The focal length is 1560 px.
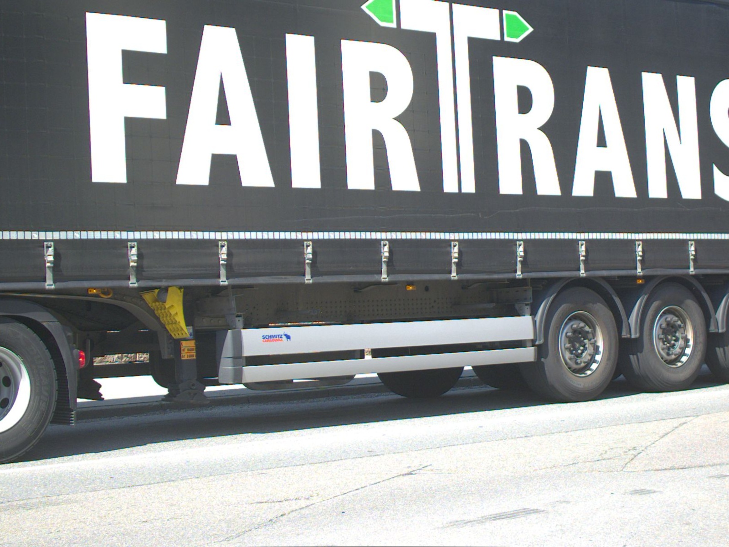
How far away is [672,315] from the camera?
14848 mm

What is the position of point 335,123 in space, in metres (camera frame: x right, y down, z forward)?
(-0.23, -1.17, 12.30)

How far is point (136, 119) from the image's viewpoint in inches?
438

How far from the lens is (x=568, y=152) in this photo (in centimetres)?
1398

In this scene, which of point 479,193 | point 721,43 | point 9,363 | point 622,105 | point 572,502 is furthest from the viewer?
point 721,43

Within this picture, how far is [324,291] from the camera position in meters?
12.9

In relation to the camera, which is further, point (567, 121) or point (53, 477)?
point (567, 121)

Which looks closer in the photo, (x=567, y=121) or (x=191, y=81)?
(x=191, y=81)

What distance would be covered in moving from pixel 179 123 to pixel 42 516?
12.4 ft

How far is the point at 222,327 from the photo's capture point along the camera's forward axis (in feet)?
40.2

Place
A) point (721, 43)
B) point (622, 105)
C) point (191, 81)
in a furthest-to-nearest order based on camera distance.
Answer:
point (721, 43)
point (622, 105)
point (191, 81)

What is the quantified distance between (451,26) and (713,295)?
4.22m

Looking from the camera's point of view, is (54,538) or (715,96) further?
(715,96)

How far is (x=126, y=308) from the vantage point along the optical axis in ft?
43.2

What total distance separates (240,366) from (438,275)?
187 cm

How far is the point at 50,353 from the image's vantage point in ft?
34.9

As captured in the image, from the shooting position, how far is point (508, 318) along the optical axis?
1424cm

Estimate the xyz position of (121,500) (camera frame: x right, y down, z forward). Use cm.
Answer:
(-139, 129, 895)

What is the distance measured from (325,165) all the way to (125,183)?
180cm

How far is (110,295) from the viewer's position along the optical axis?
11.0 m

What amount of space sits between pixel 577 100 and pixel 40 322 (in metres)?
5.45

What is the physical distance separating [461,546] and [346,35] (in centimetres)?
572

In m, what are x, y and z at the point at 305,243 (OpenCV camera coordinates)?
(-0.45, -0.23, 11.95)
